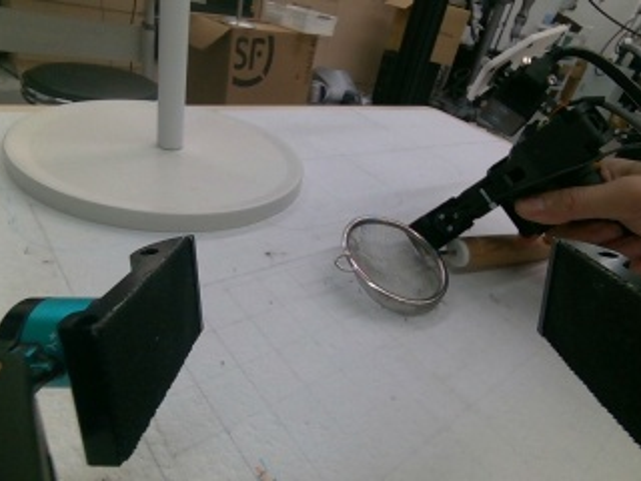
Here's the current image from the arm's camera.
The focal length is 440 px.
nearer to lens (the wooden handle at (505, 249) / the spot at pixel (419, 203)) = wooden handle at (505, 249)
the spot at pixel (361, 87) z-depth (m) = 3.218
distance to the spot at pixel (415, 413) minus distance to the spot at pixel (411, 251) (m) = -0.117
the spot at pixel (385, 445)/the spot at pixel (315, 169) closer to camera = spot at pixel (385, 445)
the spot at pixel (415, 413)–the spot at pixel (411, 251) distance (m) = 0.137
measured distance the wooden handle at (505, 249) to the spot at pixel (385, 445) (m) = 0.189
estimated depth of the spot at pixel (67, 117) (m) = 0.342
